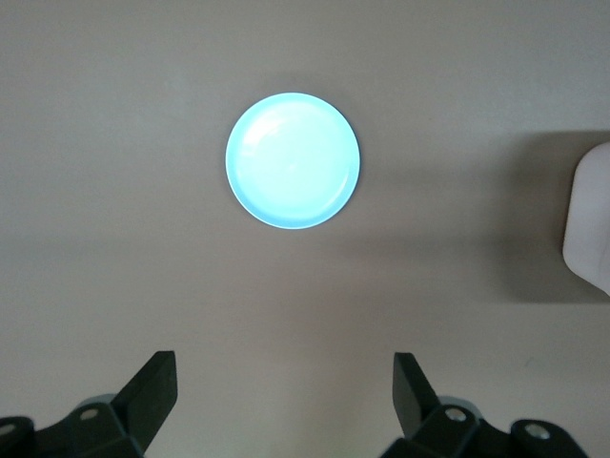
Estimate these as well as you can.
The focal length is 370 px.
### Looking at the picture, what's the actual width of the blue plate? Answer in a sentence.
The estimated width of the blue plate is 0.185 m.

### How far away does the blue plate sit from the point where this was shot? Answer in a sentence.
The blue plate appears at a camera distance of 0.521 m.

